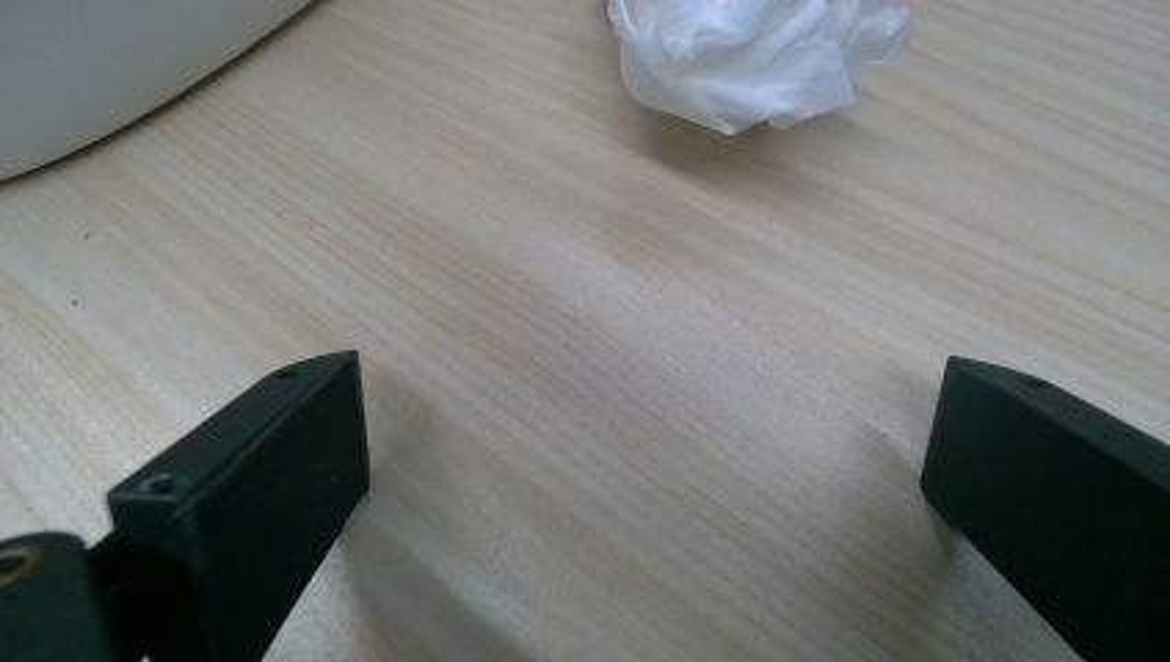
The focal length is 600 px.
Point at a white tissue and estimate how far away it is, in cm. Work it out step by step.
Location: (732, 62)
Endpoints: (622, 67), (862, 67)
Apparent size = 862 - 622 = 240 px
Real size ~ 4.3 cm
Distance from the camera = focal length * real size / apparent size = 600 * 4.3 / 240 = 10.8 cm
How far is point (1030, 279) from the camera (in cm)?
11.5
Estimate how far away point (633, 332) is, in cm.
11.0
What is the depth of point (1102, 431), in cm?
6.1
